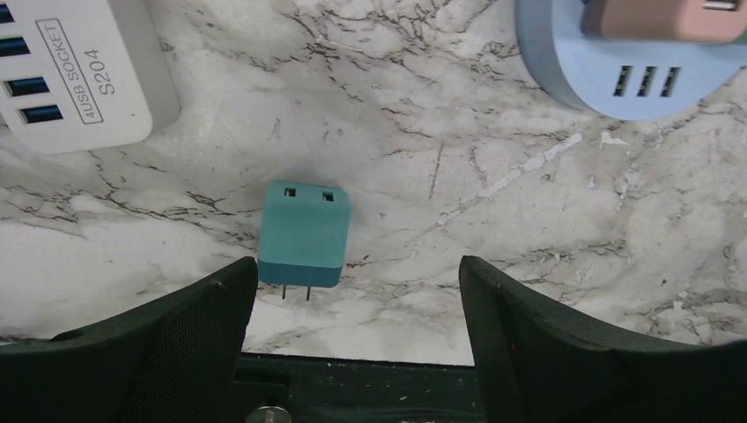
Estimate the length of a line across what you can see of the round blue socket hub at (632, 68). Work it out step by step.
Actual size: about 9.2 cm
Opposite edges: (518, 37), (713, 91)
Size in the image = sqrt((713 - 518)^2 + (91 - 37)^2) = 202 px
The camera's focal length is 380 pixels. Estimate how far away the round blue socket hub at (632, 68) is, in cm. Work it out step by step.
Depth = focal length * actual size / size in the image = 380 * 9.2 / 202 = 17.3 cm
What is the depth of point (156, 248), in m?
0.197
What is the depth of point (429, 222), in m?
0.215
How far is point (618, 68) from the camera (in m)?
0.161
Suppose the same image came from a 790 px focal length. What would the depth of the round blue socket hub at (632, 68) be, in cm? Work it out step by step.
Depth = focal length * actual size / size in the image = 790 * 9.2 / 202 = 36.0 cm
